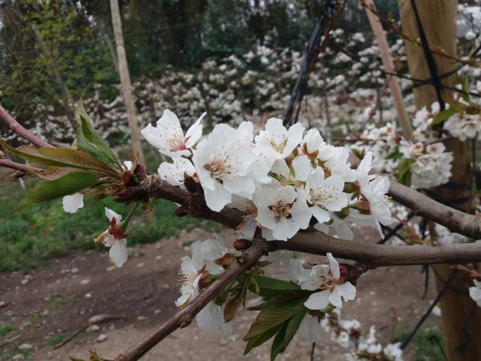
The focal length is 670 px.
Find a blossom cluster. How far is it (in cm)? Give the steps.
Location: (271, 176)
Endpoints: (141, 133), (390, 211)
Size in pixels = √((390 - 141)² + (211 - 133)²) = 261 px
True size ≈ 11.8 cm
Distance = focal length · true size / size in pixels = 670 · 11.8 / 261 = 30.3 cm
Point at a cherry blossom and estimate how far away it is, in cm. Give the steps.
Location: (223, 167)
Endpoints: (220, 124), (227, 203)
Size in pixels = √((227 - 220)² + (203 - 124)²) = 79 px
True size ≈ 3.4 cm
Distance = focal length · true size / size in pixels = 670 · 3.4 / 79 = 28.8 cm
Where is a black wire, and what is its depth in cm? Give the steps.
Location: (428, 310)
Endpoints: (401, 348), (457, 270)
Size in pixels = √((457 - 401)² + (348 - 270)²) = 96 px
True size ≈ 9.5 cm
Distance = focal length · true size / size in pixels = 670 · 9.5 / 96 = 66.3 cm
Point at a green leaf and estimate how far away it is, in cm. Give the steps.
Location: (57, 189)
Endpoints: (14, 209), (94, 176)
Size in pixels = √((94 - 14)² + (209 - 176)²) = 87 px
True size ≈ 3.6 cm
Distance = focal length · true size / size in pixels = 670 · 3.6 / 87 = 27.7 cm
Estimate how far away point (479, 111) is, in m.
0.621
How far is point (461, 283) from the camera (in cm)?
70.5
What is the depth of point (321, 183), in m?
0.305
